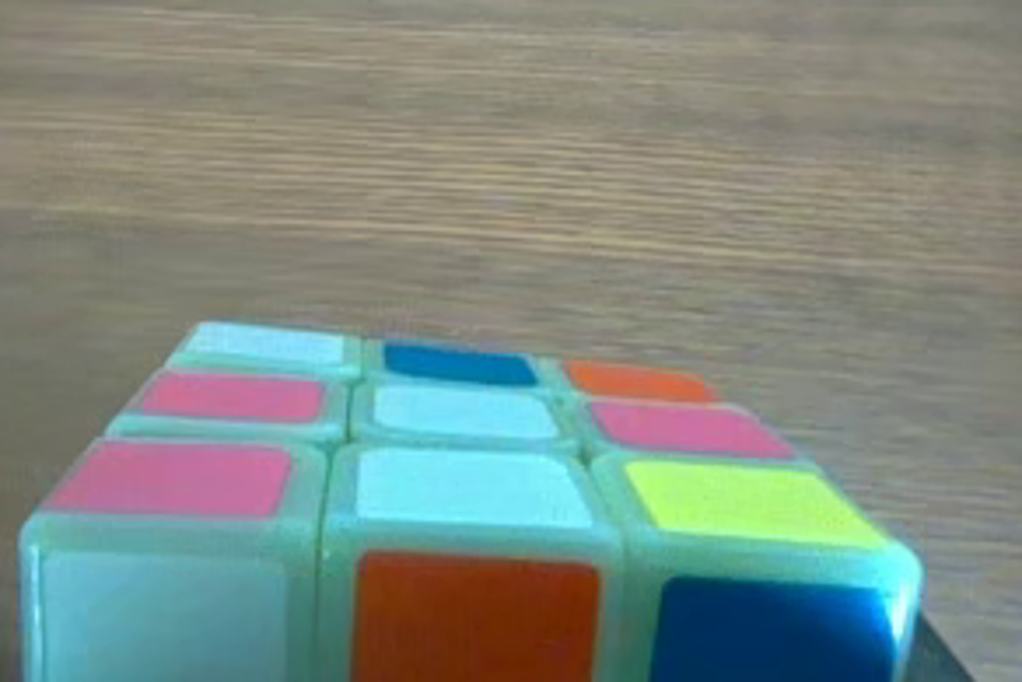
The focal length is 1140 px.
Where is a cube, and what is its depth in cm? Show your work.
Pixel: (474, 550)
Opposite edges: (322, 618), (612, 633)
Apparent size = sqrt((612 - 322)^2 + (633 - 618)^2) = 290 px
Actual size ≈ 1.9 cm
Depth = focal length * actual size / apparent size = 1140 * 1.9 / 290 = 7.5 cm
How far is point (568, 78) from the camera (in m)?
0.314
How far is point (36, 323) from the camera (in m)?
0.308
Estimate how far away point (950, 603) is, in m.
0.302
